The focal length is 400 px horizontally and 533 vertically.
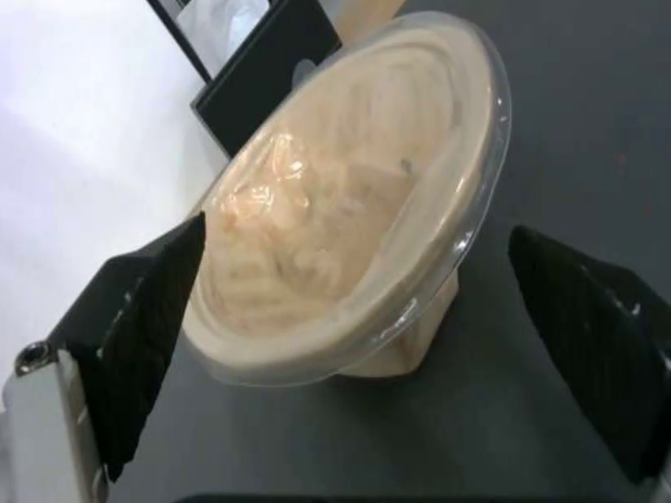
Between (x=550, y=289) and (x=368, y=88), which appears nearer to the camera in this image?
(x=550, y=289)

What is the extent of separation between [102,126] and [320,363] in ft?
2.009

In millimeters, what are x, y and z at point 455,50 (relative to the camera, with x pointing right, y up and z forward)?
(43, 54, 142)

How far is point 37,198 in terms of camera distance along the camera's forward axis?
567 mm

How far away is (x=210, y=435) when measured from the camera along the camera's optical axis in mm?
247

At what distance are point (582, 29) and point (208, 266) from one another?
0.223m

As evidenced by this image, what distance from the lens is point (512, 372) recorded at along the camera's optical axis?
0.472 feet

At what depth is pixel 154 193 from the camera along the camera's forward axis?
630mm

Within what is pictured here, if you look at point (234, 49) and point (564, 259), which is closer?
point (564, 259)

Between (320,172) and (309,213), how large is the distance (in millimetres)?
21

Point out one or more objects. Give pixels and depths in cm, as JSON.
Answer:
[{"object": "bowl", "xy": [359, 230], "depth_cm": 19.6}]

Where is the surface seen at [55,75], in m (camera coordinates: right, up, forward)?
(-0.402, 0.190, 0.548)

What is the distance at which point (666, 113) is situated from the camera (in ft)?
0.512

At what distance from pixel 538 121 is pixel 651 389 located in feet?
0.493

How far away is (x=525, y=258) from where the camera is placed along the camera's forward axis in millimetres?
119

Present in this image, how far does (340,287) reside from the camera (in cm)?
17.9

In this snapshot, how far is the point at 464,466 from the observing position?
0.138m
